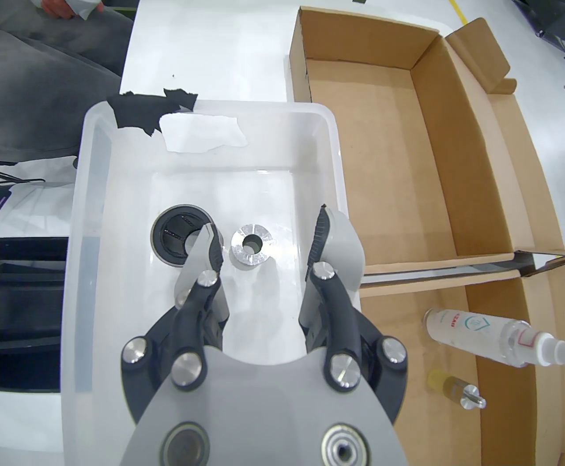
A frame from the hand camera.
**The spot at (317, 169) is how far from the camera? (in mm)**
199

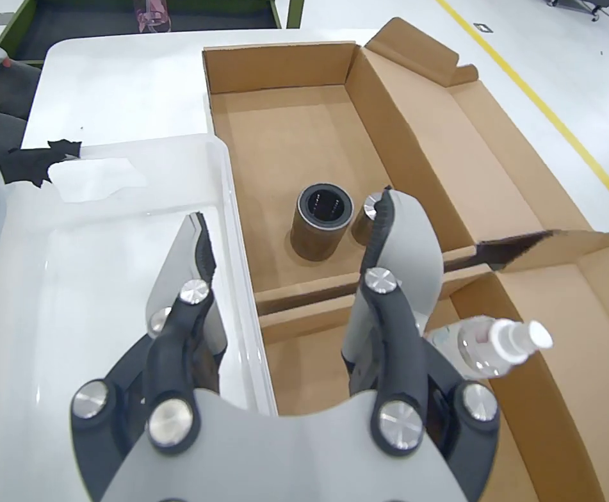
**The spray bottle near (476, 339) is how far from the camera? (in mm)**
203

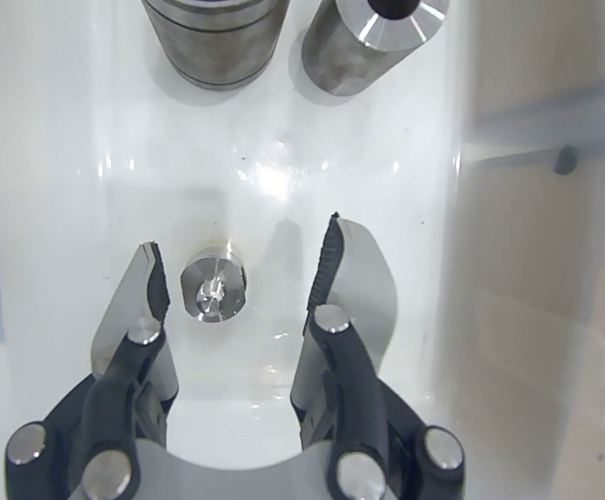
**The spot at (36, 144) is how far from the camera? (in mm)**
132

